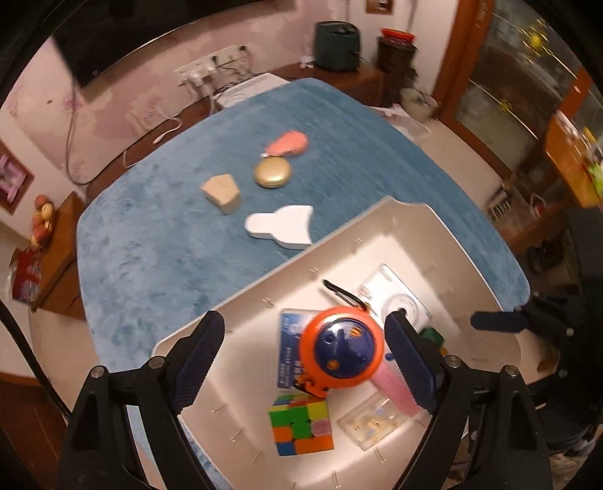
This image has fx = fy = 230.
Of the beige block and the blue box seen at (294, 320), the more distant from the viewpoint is the beige block.
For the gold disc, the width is 5.4 centimetres.
